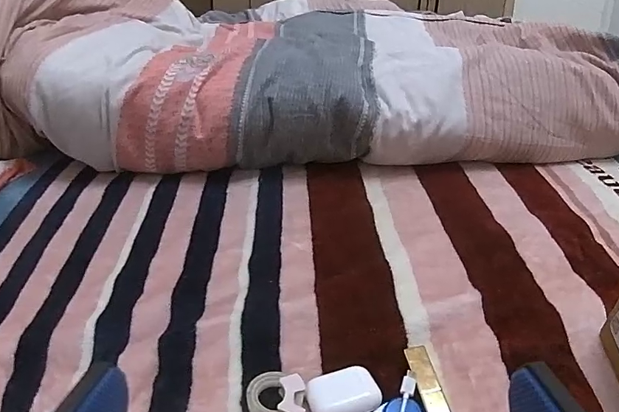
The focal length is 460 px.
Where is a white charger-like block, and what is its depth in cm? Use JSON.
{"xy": [343, 395], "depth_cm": 31.9}
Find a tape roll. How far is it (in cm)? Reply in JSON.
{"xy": [269, 381], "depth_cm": 32.9}
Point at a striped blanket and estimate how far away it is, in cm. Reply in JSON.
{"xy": [200, 281], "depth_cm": 43.1}
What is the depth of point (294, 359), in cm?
36.1
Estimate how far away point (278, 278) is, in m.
0.438
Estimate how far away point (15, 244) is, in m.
0.463
